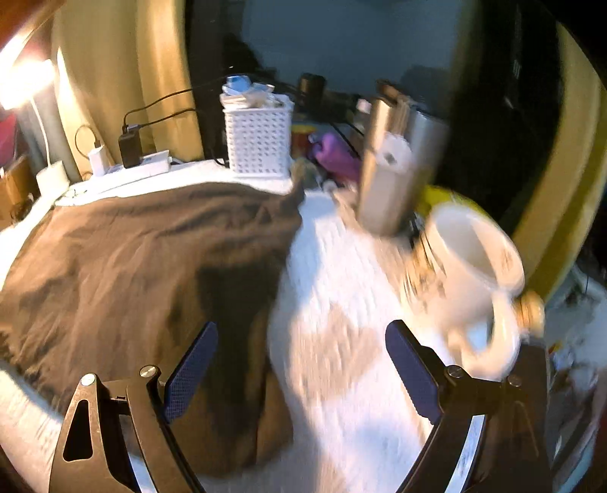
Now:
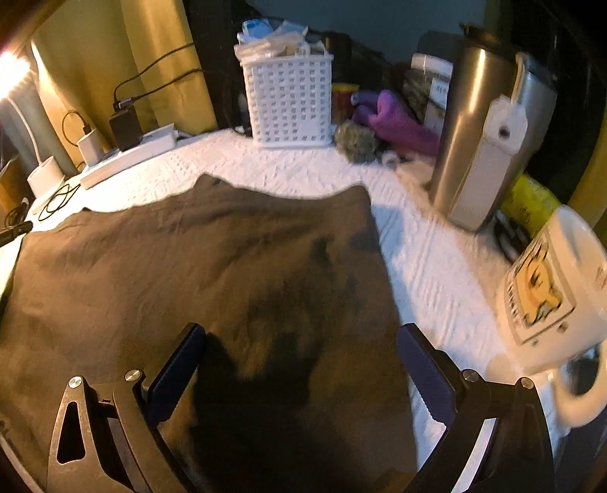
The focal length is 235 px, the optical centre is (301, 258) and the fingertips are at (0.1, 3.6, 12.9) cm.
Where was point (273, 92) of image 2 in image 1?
[245, 134]
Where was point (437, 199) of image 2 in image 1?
[359, 214]
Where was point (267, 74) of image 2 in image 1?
[241, 121]
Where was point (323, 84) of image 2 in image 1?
[282, 129]
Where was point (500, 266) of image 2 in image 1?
[407, 259]
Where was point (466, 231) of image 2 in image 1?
[380, 235]
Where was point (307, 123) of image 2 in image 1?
[270, 159]
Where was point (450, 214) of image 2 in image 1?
[366, 224]
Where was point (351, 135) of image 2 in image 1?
[302, 169]
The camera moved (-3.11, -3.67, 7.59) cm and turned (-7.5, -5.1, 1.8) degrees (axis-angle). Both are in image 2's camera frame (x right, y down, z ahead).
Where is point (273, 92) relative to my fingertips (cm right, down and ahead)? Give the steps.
Match in image 1: (245, 134)
Lens distortion: too large to triangulate
Depth ≈ 20.3 cm
Right of the camera ≈ -3.0 cm
Down from the camera ≈ -17.7 cm
From the fingertips = (right, down, depth) − fingertips = (-3.0, -17.7, 20.3) − (0.1, 3.6, 12.9) = (-3.1, -21.3, 7.4) cm
Between the fingers? no
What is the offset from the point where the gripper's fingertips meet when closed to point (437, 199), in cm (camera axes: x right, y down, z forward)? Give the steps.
Match in image 1: (359, 214)
Lens distortion: too large to triangulate
Depth ≈ 17.5 cm
Right of the camera ≈ 11.8 cm
Down from the camera ≈ -5.2 cm
From the fingertips = (right, down, depth) − fingertips = (11.8, -5.2, 17.5) − (0.1, 3.6, 12.9) = (11.7, -8.8, 4.6) cm
Between the fingers? no
